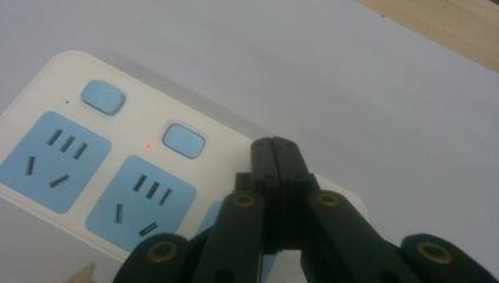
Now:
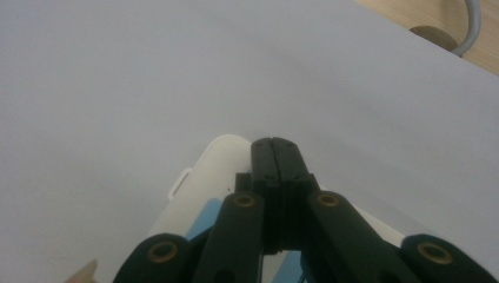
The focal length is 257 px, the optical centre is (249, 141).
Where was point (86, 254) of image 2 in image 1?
out of view
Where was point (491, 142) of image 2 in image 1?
[363, 68]
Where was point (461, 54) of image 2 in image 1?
out of view
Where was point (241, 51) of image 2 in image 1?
out of view
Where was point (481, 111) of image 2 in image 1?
[356, 41]
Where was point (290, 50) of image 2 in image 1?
out of view
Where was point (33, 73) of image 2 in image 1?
out of view
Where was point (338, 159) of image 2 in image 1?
[213, 86]
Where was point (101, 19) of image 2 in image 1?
out of view
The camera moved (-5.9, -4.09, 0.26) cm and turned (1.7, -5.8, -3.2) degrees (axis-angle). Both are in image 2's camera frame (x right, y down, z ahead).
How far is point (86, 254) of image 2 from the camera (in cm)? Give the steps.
Same point in image 1: out of view, so can't triangulate
Depth ≈ 13.7 cm
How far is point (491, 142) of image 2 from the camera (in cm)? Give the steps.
Same point in image 1: (363, 68)
Lens distortion: small
With the camera's turn undone = (363, 68) rotated by (-1.7, 5.8, 3.2) degrees = (399, 80)
Shift in x = 399 − 491 = -92 px
Pixels from centre = 399 − 249 = 150 px
Depth = (focal length × move right − pixels from centre × move ahead) ÷ shift = (257 × (-5.9) − 150 × 0.26) ÷ (-92) = (-1516.3 − 39) ÷ (-92) = -1555.3 ÷ (-92) = 16.9 cm
